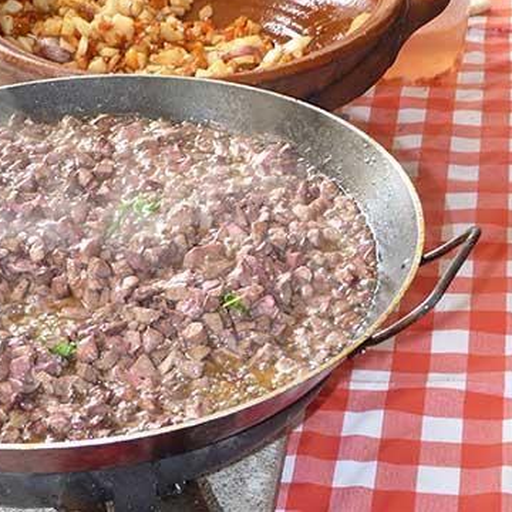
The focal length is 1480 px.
<question>How far is the metal pan handle seen at (435, 292) from where the picture was taken? Give it in centimeters.</question>
<answer>104.2</answer>
